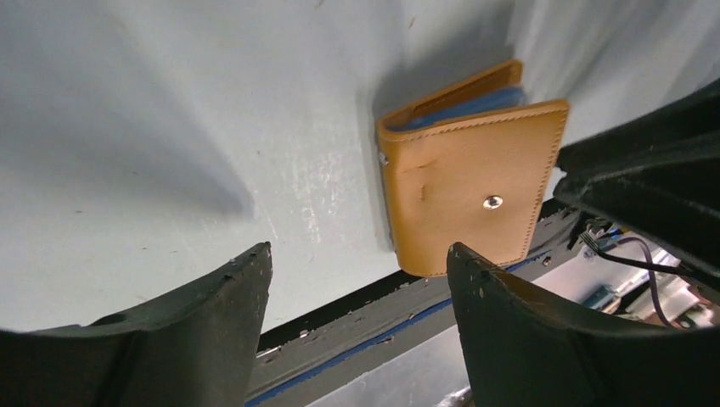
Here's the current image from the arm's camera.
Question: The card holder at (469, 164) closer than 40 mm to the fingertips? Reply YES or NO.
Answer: NO.

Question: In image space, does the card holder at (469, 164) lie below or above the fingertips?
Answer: Above.

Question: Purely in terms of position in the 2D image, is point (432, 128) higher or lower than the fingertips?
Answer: Higher.

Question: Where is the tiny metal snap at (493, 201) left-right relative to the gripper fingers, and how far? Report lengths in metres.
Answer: 0.065 m right.

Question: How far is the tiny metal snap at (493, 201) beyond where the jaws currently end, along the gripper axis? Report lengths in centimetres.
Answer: 3.2 cm.

